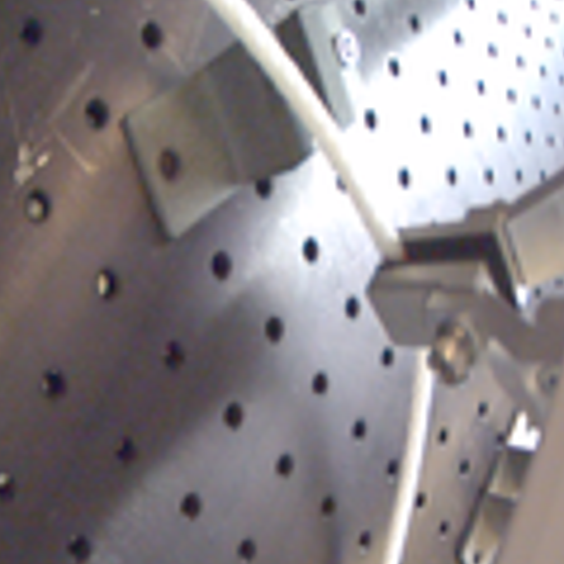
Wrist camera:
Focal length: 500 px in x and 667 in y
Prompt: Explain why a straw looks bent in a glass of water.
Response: Light changes direction as it passes between water and air, which is called refraction.

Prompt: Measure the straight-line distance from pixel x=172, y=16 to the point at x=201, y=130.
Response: 0.027 m

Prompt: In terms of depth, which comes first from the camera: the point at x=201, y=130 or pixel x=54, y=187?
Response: Pixel x=54, y=187

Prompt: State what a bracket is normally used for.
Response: Holding or supporting parts

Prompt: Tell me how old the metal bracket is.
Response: The photo can't show how old the bracket is, so I can't tell.

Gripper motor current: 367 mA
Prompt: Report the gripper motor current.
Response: The gripper motor current is 367 mA.

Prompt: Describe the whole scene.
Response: A metal surface dotted with rows of small dark holes fills most of the view, with bright light on its upper right. A pale cable runs down from the top, past an angled grey metal piece and behind a metal fitting on the right. The image is somewhat blurry, and shadows fall across the surface.

